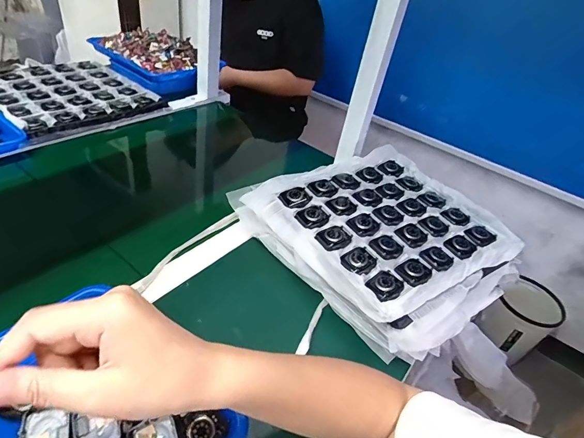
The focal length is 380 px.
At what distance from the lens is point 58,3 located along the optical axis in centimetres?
166.1

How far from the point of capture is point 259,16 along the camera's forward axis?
1152 millimetres

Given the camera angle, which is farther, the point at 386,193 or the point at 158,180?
the point at 158,180

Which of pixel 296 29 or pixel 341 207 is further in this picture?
pixel 296 29

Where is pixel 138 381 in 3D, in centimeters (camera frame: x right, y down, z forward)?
(-8.5, 9.0, 20.9)

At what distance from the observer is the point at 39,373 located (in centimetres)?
19.7

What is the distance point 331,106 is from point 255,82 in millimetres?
241

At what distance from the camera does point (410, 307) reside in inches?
17.23

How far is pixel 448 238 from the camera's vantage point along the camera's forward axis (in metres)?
0.54

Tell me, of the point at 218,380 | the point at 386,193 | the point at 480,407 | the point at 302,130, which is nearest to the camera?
the point at 218,380

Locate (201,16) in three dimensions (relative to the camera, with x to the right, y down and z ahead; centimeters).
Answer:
(-20.3, -45.5, 85.0)

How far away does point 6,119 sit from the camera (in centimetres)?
69.0

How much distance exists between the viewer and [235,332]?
1.506ft

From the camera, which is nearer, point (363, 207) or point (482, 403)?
point (363, 207)

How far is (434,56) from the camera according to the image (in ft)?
2.91

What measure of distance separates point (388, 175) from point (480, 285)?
0.23m

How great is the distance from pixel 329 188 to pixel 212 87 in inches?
20.02

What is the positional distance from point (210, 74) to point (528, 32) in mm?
657

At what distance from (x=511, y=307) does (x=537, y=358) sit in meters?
0.30

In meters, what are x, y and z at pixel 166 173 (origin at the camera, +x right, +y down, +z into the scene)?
(-0.594, -0.217, 1.789)

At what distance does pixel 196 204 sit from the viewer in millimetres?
1078

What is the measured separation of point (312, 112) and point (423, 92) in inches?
13.95

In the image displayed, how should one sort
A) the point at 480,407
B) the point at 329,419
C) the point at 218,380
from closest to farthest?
the point at 218,380 → the point at 329,419 → the point at 480,407
